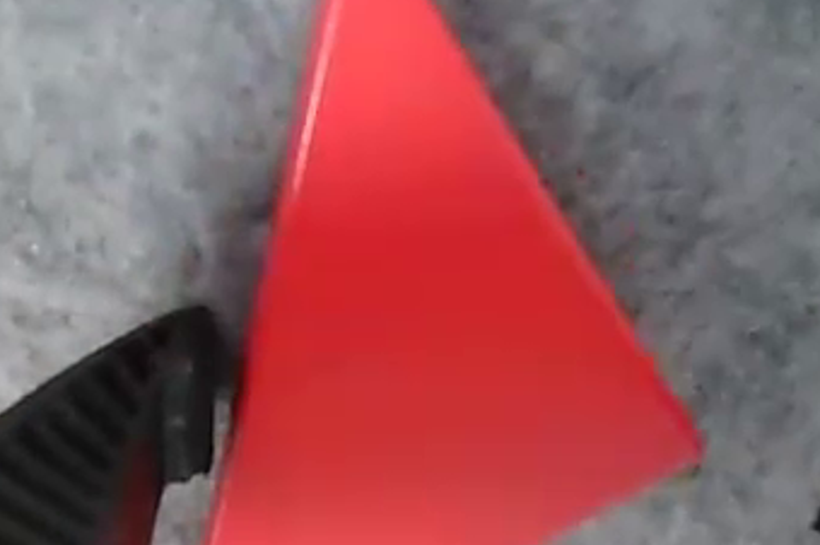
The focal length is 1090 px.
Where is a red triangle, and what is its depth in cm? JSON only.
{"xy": [452, 399], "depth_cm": 11.2}
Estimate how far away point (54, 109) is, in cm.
11.2
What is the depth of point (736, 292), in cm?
12.0
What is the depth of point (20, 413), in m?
0.100
